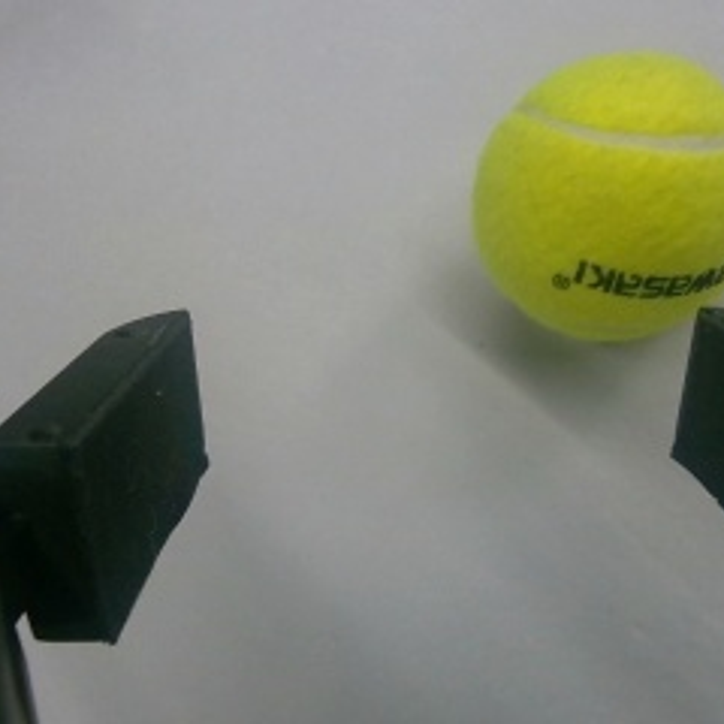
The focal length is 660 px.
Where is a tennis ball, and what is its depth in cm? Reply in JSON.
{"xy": [622, 158], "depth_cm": 12.7}
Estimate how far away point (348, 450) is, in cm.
18.5
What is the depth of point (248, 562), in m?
0.179
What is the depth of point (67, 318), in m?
0.226
